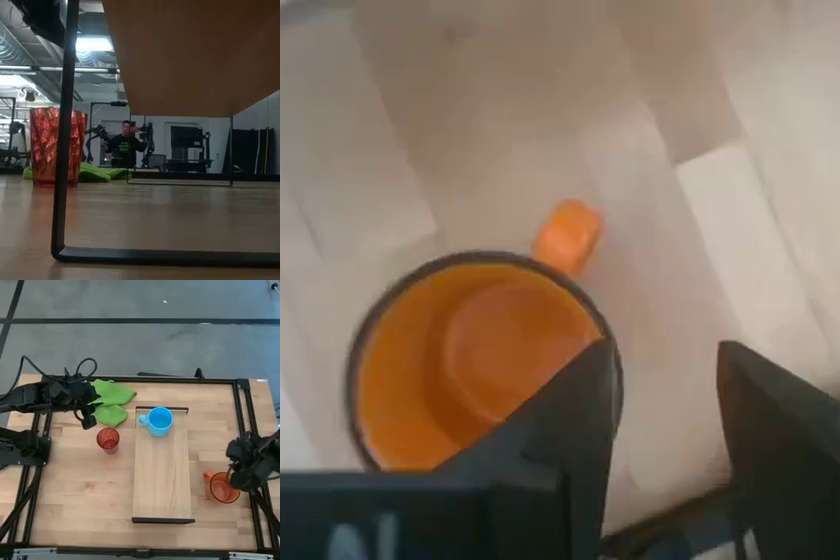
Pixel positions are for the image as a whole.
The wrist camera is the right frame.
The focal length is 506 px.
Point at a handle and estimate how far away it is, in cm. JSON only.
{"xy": [569, 233], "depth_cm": 22.6}
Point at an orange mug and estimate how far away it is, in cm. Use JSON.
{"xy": [467, 373], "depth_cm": 29.6}
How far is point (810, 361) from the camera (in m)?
0.306
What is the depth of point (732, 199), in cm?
30.1
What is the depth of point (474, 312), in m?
0.294
